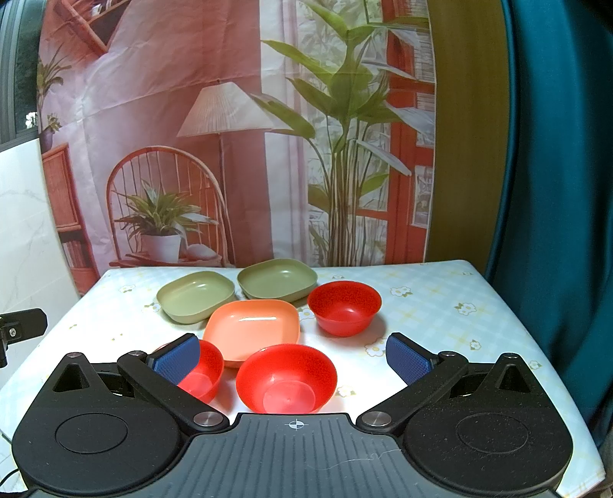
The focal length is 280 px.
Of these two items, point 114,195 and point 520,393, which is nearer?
point 520,393

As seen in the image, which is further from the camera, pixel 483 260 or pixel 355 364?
pixel 483 260

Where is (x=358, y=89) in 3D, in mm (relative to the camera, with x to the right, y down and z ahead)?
(140, -384, 518)

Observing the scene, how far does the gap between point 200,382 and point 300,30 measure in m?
0.700

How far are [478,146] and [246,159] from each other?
0.593m

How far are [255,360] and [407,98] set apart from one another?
1.944ft

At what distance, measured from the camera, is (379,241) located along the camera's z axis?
2.201ft

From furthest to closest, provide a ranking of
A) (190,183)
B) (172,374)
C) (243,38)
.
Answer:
1. (190,183)
2. (243,38)
3. (172,374)

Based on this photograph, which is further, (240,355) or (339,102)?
(339,102)

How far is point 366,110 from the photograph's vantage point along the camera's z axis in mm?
539

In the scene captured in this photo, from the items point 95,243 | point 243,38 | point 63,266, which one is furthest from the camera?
point 63,266

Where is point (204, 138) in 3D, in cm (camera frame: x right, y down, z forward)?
(-21.2, -30.8, 61.4)

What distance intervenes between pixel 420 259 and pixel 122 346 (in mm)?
691

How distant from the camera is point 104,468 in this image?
0.034 meters

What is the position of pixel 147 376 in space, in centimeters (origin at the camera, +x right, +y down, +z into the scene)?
(-4.2, 3.2, 7.2)

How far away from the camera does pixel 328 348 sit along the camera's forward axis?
0.417 m

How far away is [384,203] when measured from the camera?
63.1 centimetres

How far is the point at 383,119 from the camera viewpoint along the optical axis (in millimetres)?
544

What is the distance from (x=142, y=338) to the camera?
1.476 ft

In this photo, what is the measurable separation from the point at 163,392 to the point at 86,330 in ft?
1.840

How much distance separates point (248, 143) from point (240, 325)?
0.408m

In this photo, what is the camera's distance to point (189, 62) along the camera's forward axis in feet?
1.715

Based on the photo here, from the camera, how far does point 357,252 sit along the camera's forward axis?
2.282 feet
